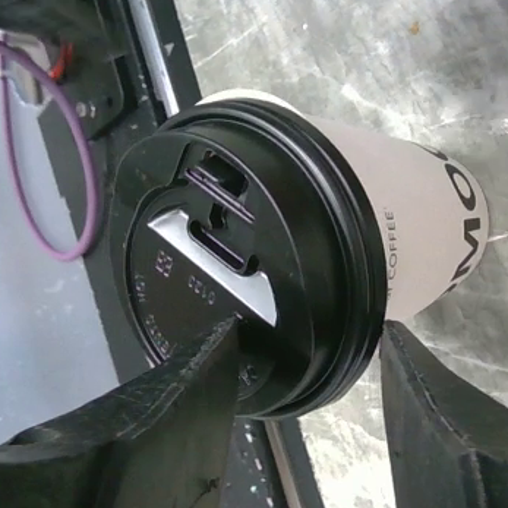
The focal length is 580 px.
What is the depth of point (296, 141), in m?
0.139
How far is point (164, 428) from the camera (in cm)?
8.7
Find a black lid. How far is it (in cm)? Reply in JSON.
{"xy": [245, 220], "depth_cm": 13.8}
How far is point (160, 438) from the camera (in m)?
0.085
